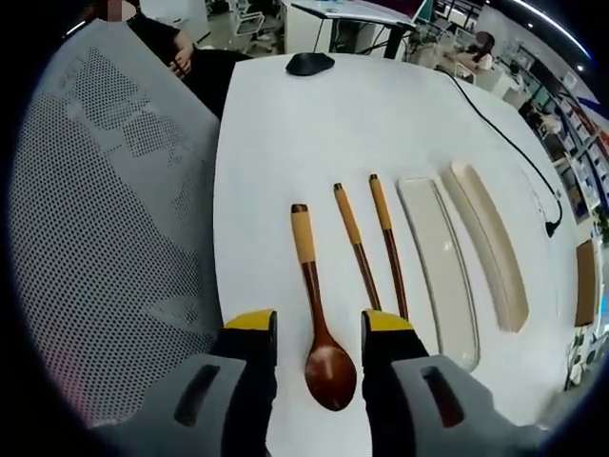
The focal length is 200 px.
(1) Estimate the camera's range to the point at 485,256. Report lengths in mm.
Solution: 172
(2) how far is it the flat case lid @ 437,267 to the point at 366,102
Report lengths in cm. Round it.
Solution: 25
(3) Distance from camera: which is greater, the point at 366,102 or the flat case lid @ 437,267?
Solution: point at 366,102
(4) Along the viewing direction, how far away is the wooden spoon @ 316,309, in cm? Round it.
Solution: 15
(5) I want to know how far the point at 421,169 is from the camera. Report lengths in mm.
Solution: 216
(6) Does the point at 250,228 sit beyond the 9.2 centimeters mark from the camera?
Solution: yep
